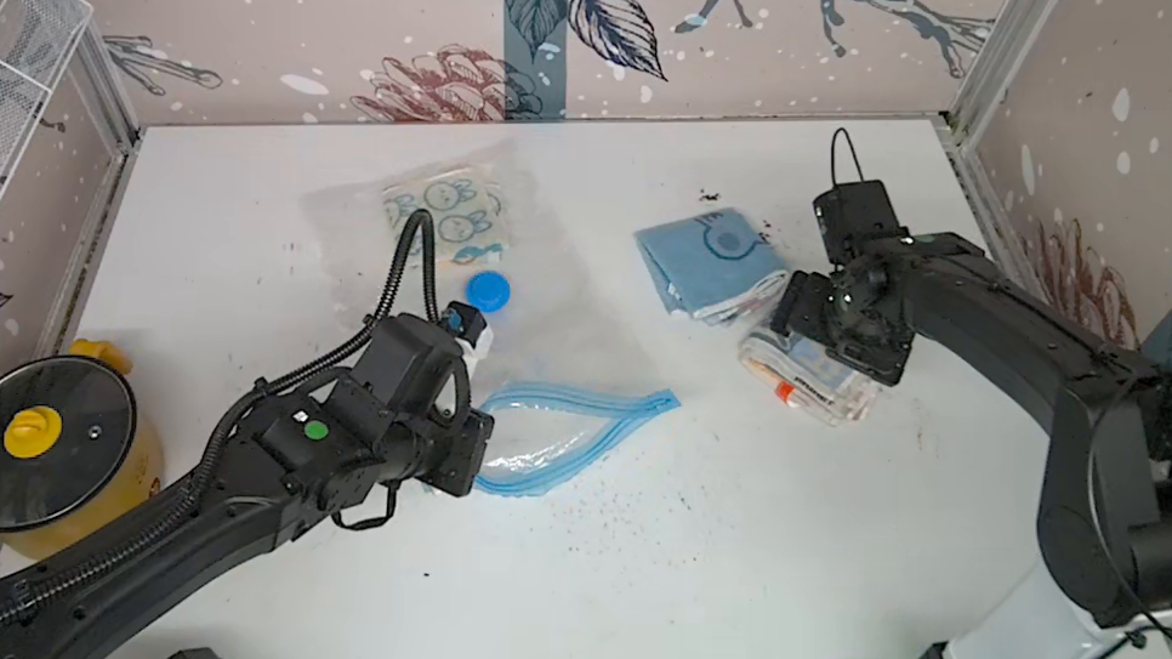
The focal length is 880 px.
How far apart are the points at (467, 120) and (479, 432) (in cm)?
64.2
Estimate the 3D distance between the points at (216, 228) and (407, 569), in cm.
50.3
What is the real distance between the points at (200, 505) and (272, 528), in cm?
4.8
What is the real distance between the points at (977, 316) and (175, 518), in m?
0.525
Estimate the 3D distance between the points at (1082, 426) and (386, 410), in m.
0.416
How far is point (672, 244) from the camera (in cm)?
108.5
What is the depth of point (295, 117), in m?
1.255
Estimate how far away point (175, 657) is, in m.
0.673
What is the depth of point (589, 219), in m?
1.111
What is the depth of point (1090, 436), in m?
0.471
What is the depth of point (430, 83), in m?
1.227
